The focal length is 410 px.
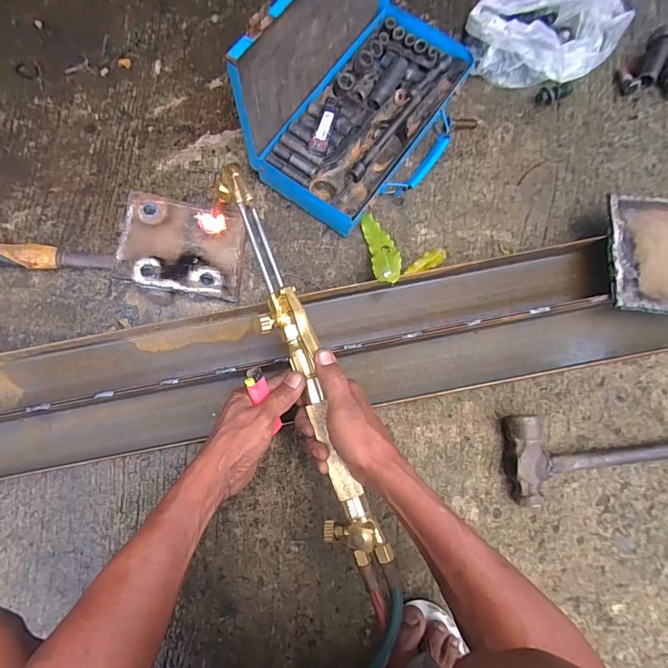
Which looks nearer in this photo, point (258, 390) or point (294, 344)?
point (258, 390)

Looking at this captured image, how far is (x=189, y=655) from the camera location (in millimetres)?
445

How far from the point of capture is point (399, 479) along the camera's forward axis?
0.363 m

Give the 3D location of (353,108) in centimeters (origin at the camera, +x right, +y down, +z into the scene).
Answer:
(1.9, -29.5, 58.5)

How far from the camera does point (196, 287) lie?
50.4 cm

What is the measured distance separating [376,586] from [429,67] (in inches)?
25.37

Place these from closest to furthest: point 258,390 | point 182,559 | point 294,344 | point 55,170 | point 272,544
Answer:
point 182,559
point 258,390
point 294,344
point 272,544
point 55,170

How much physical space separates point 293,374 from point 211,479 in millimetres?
130

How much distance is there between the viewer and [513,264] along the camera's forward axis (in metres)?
0.545

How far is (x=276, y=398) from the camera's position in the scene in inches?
15.27

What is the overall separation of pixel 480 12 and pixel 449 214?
0.257 m

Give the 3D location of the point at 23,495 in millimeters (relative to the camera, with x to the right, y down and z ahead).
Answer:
(-397, 207, 452)

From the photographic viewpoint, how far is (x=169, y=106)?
1.936 ft

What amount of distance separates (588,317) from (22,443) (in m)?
0.728

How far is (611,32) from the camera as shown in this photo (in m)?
0.661

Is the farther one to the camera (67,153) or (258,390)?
(67,153)

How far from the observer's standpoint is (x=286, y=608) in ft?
1.527

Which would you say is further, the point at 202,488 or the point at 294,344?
the point at 294,344

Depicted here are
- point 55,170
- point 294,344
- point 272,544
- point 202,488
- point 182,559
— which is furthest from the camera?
point 55,170

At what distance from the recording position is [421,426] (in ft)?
1.685

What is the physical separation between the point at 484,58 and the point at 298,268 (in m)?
0.383

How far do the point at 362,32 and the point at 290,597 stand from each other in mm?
742

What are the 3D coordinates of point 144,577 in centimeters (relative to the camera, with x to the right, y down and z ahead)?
(-14.1, 18.2, 27.0)
